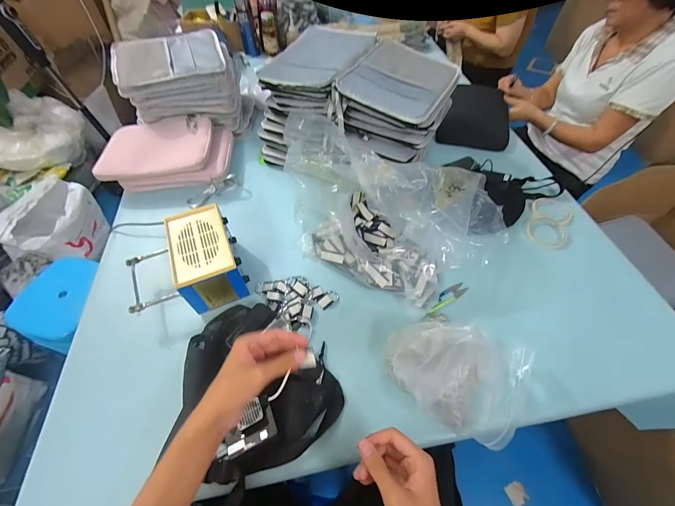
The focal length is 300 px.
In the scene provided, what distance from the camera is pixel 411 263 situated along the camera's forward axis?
0.66m

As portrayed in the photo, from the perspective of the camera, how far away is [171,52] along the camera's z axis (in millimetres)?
887

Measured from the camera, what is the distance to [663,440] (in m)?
0.77

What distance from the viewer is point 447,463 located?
56.9 cm

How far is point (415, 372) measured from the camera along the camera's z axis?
0.47m

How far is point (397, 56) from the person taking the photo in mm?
773

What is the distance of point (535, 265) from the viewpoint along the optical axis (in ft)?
2.21

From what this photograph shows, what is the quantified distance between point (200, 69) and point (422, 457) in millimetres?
1015

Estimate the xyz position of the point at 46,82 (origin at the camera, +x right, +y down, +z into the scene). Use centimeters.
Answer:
(-162.6, -95.8, 166.5)

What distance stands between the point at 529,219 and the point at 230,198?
791 millimetres

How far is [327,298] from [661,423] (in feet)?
2.85

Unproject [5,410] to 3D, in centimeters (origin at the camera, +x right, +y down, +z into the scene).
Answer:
(-116.5, 55.2, 104.4)

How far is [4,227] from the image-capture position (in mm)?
1142

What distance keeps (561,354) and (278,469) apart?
55.7 centimetres

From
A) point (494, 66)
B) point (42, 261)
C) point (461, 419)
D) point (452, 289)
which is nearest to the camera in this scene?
point (461, 419)

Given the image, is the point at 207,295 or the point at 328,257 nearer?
the point at 207,295

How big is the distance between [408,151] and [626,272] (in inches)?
21.81

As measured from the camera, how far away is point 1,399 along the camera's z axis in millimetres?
1022

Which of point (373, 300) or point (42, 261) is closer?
point (373, 300)

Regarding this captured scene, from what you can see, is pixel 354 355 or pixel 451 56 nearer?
pixel 354 355

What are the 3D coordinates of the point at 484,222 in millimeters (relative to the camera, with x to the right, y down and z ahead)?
(310, -64, 628)

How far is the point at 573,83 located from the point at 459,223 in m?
0.89

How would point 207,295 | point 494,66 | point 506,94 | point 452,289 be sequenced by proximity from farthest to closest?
1. point 494,66
2. point 506,94
3. point 452,289
4. point 207,295
